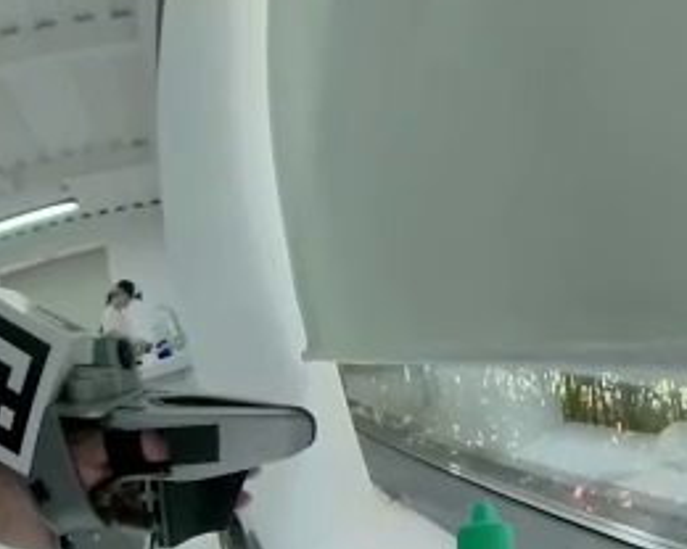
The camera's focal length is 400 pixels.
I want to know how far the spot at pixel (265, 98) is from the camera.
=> 29.4 inches
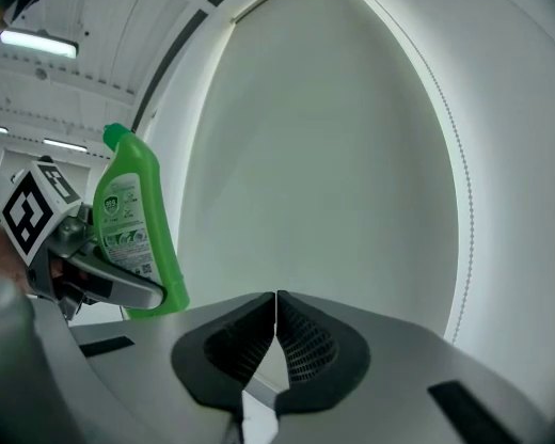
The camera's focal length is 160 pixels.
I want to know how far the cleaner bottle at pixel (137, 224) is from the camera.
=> 5.5 inches
